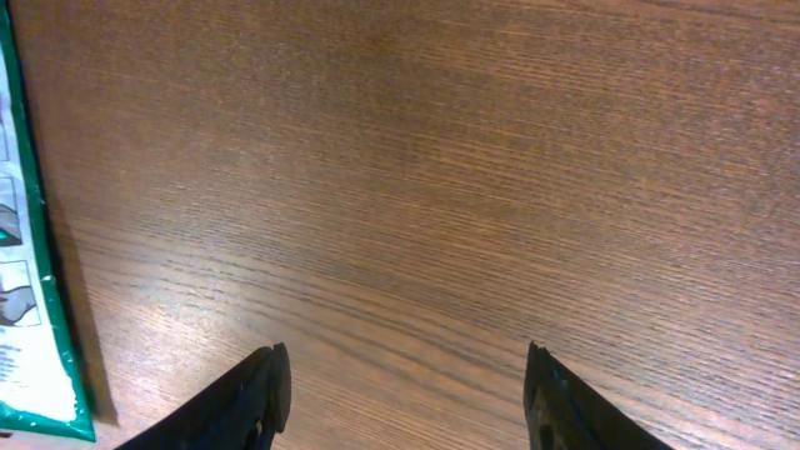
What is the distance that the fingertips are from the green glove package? around 28 centimetres
